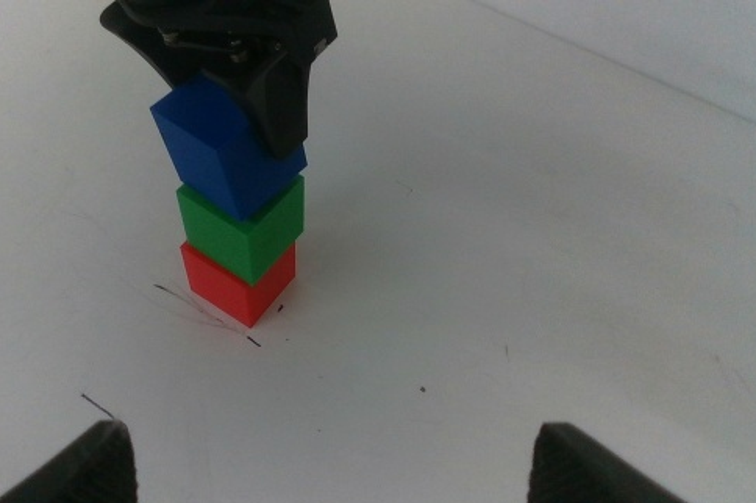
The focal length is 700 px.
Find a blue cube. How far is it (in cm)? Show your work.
Pixel: (227, 166)
Edges: (158, 102), (281, 193)
Size in the image = √((281 − 158)² + (193 − 102)²) = 153 px
True size ≈ 7.5 cm
Depth = focal length × true size / size in the image = 700 × 7.5 / 153 = 34.3 cm
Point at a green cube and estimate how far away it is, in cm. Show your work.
Pixel: (244, 244)
Edges: (188, 237), (301, 229)
Size in the image = √((301 − 188)² + (237 − 229)²) = 113 px
True size ≈ 6.5 cm
Depth = focal length × true size / size in the image = 700 × 6.5 / 113 = 40.3 cm
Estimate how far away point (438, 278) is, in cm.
46.4
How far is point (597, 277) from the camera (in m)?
0.462
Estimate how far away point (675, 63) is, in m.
0.553
